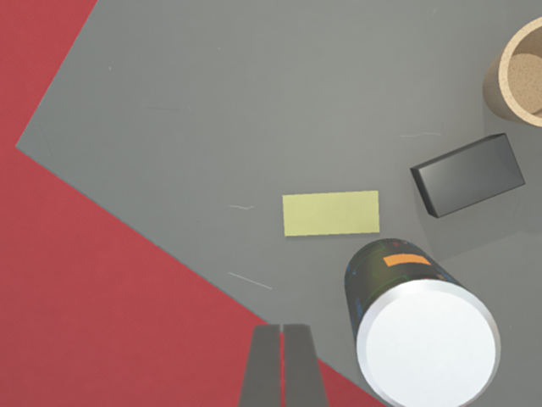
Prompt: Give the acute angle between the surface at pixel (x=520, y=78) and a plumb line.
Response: 90 deg

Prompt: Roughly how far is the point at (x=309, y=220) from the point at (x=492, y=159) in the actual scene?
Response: 13 cm

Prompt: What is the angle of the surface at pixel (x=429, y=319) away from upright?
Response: 90 deg

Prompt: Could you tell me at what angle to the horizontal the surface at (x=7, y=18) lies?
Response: 0 deg

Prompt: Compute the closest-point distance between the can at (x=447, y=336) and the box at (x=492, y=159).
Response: 2 cm

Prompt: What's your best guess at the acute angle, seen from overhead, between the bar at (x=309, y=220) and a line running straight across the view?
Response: 3 deg

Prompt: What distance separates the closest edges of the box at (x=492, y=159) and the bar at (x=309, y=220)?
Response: 3 cm

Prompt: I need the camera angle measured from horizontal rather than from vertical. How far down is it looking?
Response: 82 deg

